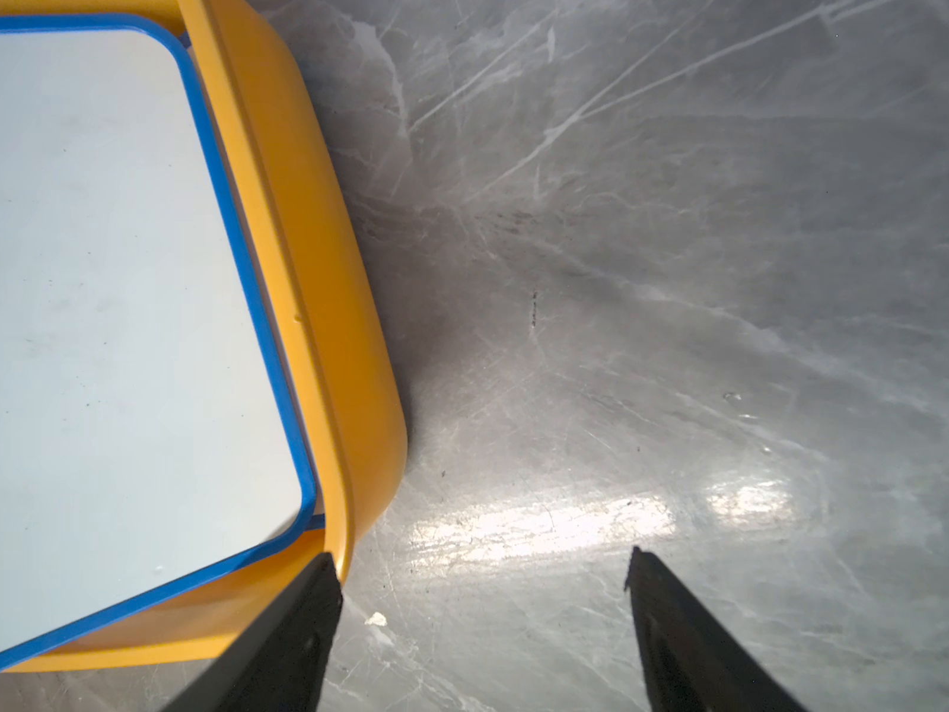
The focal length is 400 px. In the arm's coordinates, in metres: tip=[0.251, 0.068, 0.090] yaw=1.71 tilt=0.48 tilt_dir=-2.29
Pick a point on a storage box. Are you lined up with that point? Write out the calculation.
Storage box: pixel (334, 346)
Going straight down, the gripper lands at: (550, 454)
Gap right in the image ≈ -0.064 m
Gap up in the image ≈ 0.046 m
Image right, in the arm's axes = (cos(yaw), sin(yaw)) = (cos(1.71), sin(1.71)) = (-0.139, 0.990)
Image up, in the arm's axes = (-sin(yaw), cos(yaw)) = (-0.990, -0.139)
Move = gap right × image right + gap up × image up = -0.064 × (-0.139, 0.990) + 0.046 × (-0.990, -0.139) = (-0.037, -0.070) m
Goal = tip + move = (0.251, 0.068) + (-0.037, -0.070) = (0.214, -0.002) m
Distance to move = √((-0.037)² + (-0.070)²) = 0.079 m
Lined up (within 0.02 m)? 0.079 ≥ 0.02, so no
